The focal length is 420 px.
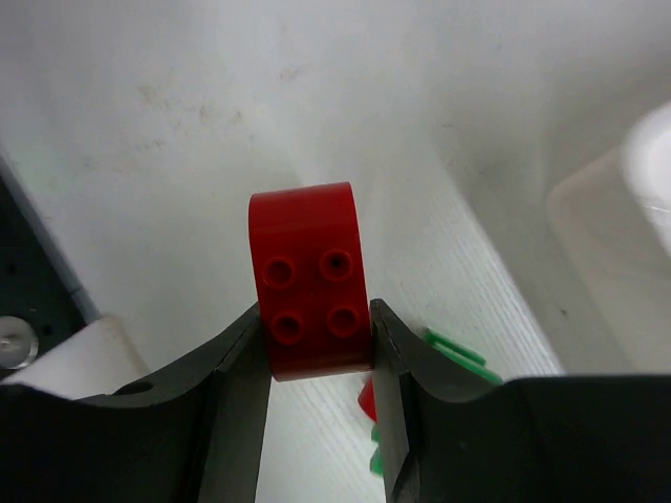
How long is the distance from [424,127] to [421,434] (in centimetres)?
17.8

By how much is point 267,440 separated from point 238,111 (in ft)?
0.58

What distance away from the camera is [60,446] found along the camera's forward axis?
39mm

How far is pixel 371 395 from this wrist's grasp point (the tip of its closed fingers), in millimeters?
72

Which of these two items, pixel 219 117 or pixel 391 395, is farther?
pixel 219 117

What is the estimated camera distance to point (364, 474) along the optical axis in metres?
0.22

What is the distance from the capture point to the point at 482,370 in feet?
0.65

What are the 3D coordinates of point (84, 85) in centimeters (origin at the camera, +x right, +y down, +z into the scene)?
(-13.8, -9.2, 22.3)

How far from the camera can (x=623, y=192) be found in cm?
19.5

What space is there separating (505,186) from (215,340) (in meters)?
0.16

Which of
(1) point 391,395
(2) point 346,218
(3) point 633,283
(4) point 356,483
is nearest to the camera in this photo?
(1) point 391,395

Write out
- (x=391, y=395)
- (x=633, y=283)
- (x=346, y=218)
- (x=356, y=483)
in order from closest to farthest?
(x=391, y=395), (x=346, y=218), (x=633, y=283), (x=356, y=483)

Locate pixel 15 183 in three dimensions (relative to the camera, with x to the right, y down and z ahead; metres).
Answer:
(-0.181, -0.040, 0.230)

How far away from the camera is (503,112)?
0.665ft

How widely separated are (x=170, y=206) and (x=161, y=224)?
11mm

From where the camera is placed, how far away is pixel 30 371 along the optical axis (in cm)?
22.8

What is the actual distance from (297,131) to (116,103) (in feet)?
0.33

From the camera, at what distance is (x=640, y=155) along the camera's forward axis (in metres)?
0.19

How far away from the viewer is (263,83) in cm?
21.4

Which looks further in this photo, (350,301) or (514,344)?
(514,344)

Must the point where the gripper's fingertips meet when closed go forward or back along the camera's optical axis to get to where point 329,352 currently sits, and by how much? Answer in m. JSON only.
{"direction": "back", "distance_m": 0.030}

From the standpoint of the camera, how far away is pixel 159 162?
0.726 ft

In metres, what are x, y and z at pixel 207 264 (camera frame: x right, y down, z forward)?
(-0.070, 0.005, 0.221)

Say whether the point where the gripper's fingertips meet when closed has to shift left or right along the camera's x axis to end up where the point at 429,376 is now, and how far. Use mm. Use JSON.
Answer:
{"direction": "right", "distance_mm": 23}

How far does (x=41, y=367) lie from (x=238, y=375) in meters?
0.20

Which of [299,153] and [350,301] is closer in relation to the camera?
[350,301]

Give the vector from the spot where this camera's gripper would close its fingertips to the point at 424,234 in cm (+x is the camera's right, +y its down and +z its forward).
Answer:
(4.9, -2.9, 6.0)
